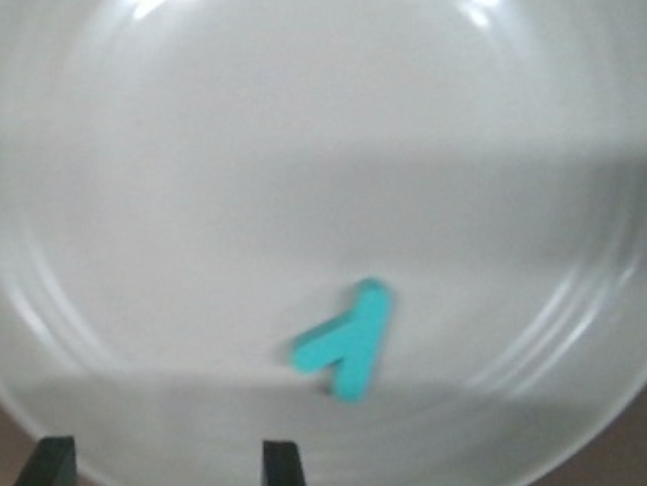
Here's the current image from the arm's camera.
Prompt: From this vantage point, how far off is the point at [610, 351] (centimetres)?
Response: 20.8

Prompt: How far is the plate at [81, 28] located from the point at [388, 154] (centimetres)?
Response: 8.6

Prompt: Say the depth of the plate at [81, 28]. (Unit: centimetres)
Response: 18.7

